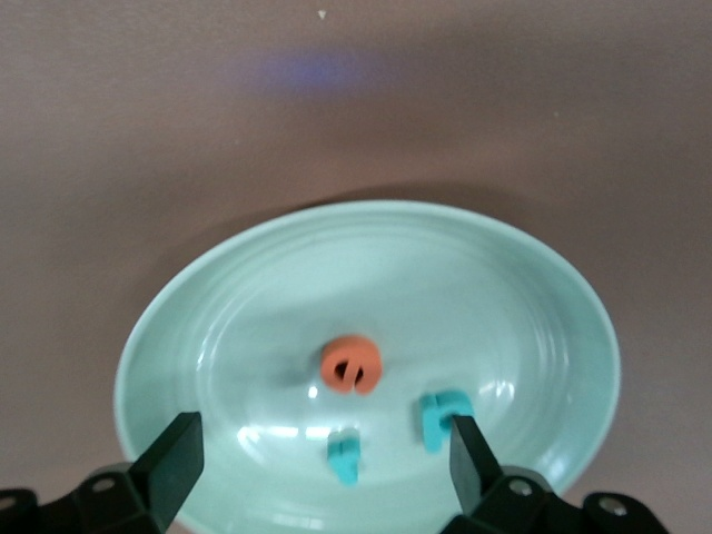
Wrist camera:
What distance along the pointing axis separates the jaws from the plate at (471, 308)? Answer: Approx. 1.4 cm.
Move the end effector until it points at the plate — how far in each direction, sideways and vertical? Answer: About 5.6 cm to the right and 4.2 cm up.
